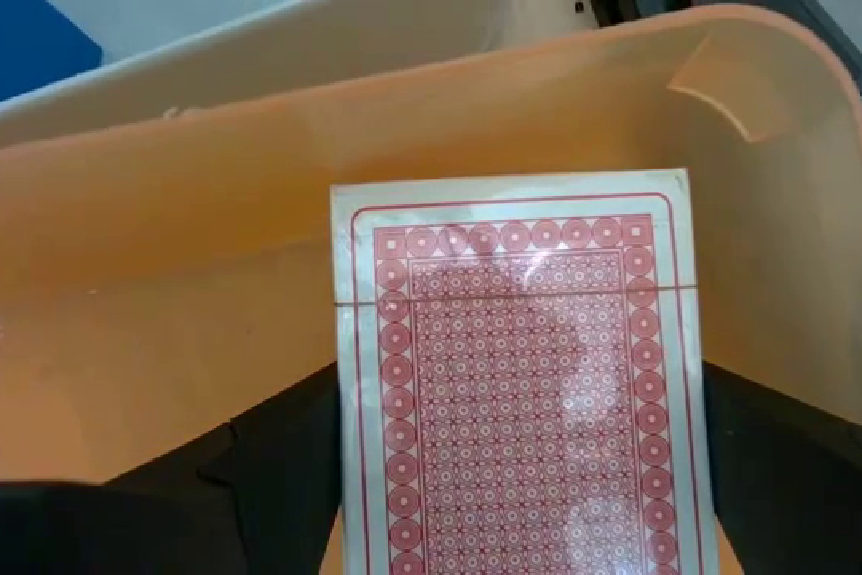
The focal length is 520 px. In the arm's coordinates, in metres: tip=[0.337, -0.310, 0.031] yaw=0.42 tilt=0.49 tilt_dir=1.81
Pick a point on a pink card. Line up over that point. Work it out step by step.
Pink card: at (525, 463)
Going straight down, the gripper lands at: (516, 379)
Gap right in the image ≈ -0.002 m
Gap up in the image ≈ -0.014 m
Image right, in the arm's axes = (cos(yaw), sin(yaw)) = (cos(0.42), sin(0.42)) = (0.913, 0.408)
Image up, in the arm's axes = (-sin(yaw), cos(yaw)) = (-0.408, 0.913)
Move = gap right × image right + gap up × image up = -0.002 × (0.913, 0.408) + (-0.014) × (-0.408, 0.913) = (0.004, -0.014) m
Target = tip + move = (0.337, -0.310) + (0.004, -0.014) = (0.341, -0.324) m
Distance to move = √(0.004² + (-0.014)²) = 0.015 m
Lined up already (within 0.02 m)? 0.015 < 0.02, so yes
